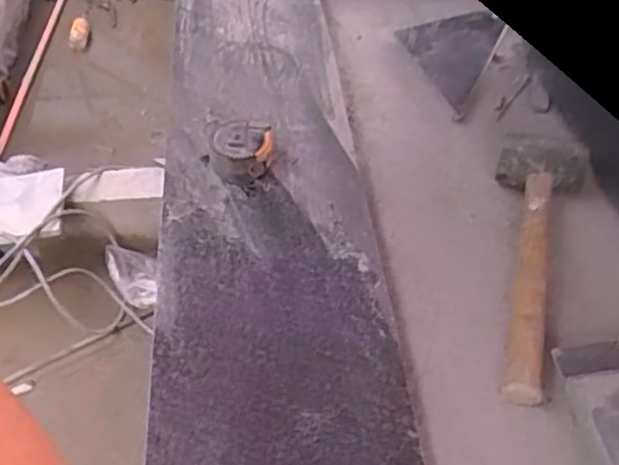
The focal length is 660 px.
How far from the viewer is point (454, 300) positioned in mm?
681

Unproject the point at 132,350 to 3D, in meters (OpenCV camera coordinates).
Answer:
(-0.420, 0.280, 1.567)

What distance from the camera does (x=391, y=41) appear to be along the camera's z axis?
0.985 metres

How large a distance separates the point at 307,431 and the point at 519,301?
0.244 m

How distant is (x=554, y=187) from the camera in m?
0.732

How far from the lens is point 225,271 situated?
658 mm

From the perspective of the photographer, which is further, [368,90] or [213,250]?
[368,90]

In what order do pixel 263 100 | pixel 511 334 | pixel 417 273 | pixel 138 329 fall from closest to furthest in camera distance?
pixel 511 334 < pixel 417 273 < pixel 263 100 < pixel 138 329

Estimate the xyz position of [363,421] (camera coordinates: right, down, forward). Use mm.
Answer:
(45, 158, 553)

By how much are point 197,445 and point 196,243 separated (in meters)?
0.223

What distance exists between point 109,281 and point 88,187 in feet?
0.794

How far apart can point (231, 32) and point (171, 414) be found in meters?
0.587

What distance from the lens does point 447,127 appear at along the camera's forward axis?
34.41 inches

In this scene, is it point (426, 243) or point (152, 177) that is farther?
point (152, 177)

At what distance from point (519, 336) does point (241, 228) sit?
29.8 cm

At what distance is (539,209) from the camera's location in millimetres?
708

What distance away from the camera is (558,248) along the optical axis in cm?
68.1

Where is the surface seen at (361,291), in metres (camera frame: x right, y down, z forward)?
(0.051, 0.058, 0.643)

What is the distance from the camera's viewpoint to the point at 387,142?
2.899 ft

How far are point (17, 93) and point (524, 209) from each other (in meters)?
2.106

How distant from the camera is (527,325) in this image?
612 mm

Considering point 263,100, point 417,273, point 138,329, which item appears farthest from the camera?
point 138,329

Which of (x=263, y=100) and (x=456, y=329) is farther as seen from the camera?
(x=263, y=100)
